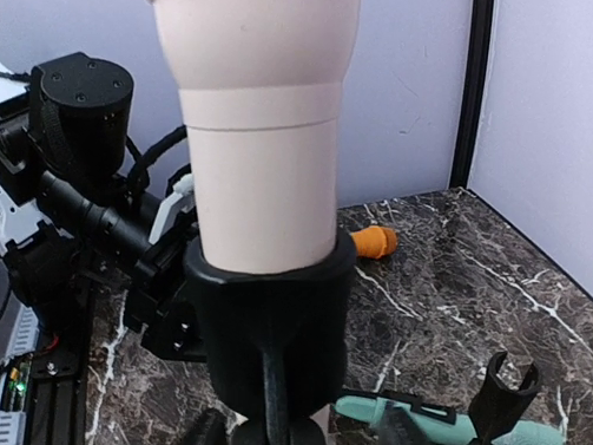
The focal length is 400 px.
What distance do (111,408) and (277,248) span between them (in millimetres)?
404

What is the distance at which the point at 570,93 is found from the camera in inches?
20.12

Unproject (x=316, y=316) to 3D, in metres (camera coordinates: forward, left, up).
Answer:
(0.104, -0.005, -0.025)

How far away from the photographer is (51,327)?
0.449 meters

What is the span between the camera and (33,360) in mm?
418

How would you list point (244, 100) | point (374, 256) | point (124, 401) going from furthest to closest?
point (374, 256) > point (124, 401) > point (244, 100)

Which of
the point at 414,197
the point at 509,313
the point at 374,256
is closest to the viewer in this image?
the point at 509,313

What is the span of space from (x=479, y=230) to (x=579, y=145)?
0.231 meters

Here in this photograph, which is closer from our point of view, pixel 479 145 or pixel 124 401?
pixel 124 401

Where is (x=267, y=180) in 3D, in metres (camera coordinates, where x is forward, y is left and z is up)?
(0.093, 0.007, 0.010)

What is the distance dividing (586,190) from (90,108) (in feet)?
2.132

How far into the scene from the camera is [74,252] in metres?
0.434

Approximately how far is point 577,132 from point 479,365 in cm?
39.0

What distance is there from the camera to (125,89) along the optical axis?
207mm

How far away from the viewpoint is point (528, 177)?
641mm

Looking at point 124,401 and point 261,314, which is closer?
point 261,314

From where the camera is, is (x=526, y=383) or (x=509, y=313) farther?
(x=509, y=313)

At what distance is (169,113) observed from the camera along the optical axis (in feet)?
1.973

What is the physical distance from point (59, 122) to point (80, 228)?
0.255ft

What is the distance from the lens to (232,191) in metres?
0.094

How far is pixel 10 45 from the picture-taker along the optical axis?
0.457 metres

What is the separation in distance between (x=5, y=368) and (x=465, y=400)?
567 millimetres

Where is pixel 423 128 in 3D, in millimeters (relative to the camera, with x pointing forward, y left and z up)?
(756, -251, 186)
